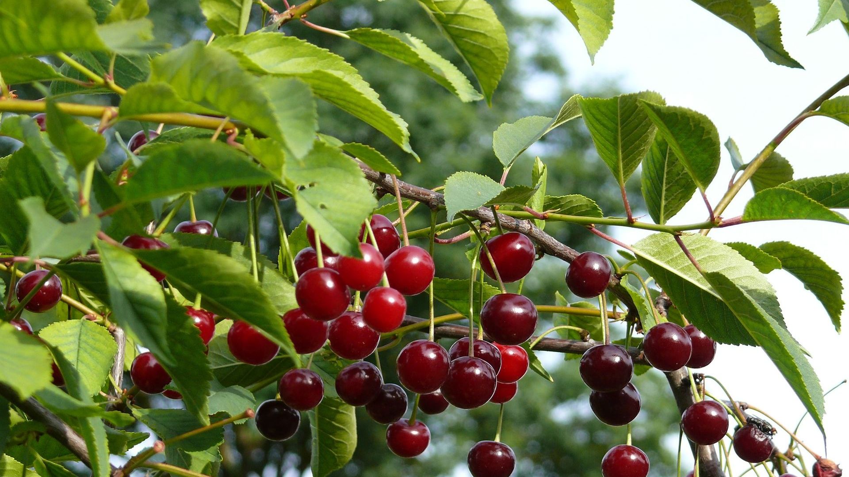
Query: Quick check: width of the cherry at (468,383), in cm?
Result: It's about 2.0 cm across.
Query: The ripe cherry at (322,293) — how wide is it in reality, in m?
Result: It measures about 0.018 m.
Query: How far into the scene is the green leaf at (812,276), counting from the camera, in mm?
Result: 459 mm.
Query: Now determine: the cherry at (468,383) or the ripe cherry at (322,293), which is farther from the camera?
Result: I'd go with the cherry.
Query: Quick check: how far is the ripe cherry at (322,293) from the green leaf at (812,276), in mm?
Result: Just about 202 mm.
